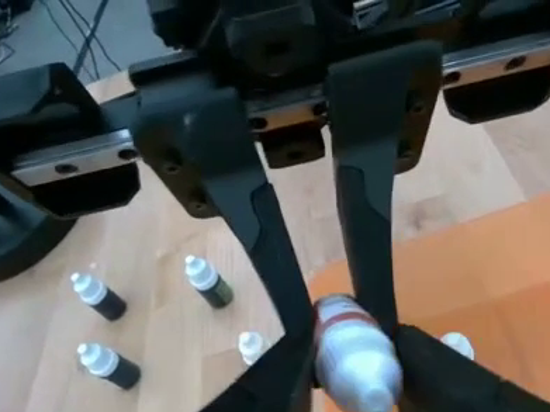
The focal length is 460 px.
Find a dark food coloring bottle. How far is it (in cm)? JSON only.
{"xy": [103, 363], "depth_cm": 28.5}
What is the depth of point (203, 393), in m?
0.29
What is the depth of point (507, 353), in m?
0.24
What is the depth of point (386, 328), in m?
0.11
